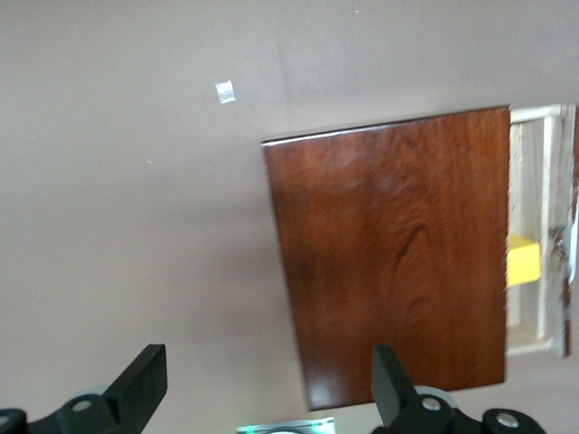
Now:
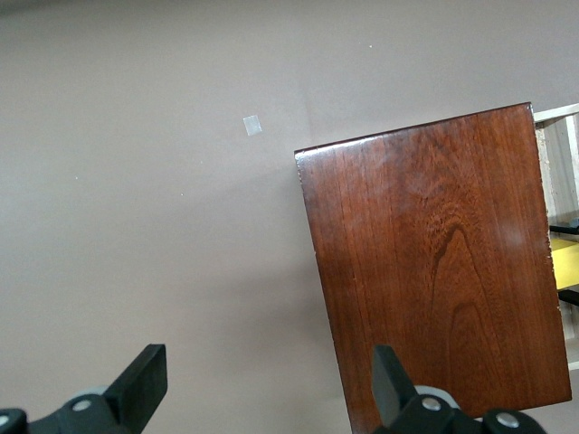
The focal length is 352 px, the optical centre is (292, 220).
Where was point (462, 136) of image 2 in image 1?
[436, 137]
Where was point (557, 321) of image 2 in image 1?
[503, 318]
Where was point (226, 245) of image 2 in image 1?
[196, 216]
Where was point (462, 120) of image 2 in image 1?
[438, 120]
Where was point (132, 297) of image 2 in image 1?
[101, 263]
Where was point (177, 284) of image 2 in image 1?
[147, 252]
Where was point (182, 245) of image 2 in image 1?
[151, 214]
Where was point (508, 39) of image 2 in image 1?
[505, 14]
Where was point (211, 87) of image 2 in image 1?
[180, 46]
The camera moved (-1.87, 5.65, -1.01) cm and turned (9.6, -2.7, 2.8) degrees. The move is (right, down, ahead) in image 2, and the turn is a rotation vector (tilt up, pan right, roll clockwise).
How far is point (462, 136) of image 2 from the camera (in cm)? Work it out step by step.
Match in image 1: (436, 137)
Lens distortion: small
Corrected for the turn = (436, 137) rotated by (-9.6, 2.7, -2.8) degrees = (449, 189)
Parallax in y = 189 − 136 = 53 px
Pixels from centre = 189 − 220 = -31 px
Depth = (focal length × move down − pixels from centre × move ahead) ÷ parallax = (352 × 5.65 − (-31) × (-1.01)) ÷ 53 = (1988.8 − 31.31) ÷ 53 = 1957.49 ÷ 53 = 36.9 cm
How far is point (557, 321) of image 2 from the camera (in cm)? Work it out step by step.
Match in image 1: (503, 318)
Lens distortion: small
Corrected for the turn = (503, 318) rotated by (-9.6, 2.7, -2.8) degrees = (547, 377)
Parallax in y = 377 − 321 = 56 px
Pixels from centre = 377 − 220 = 157 px
Depth = (focal length × move down − pixels from centre × move ahead) ÷ parallax = (352 × 5.65 − 157 × (-1.01)) ÷ 56 = (1988.8 − (-158.57)) ÷ 56 = 2147.37 ÷ 56 = 38.3 cm
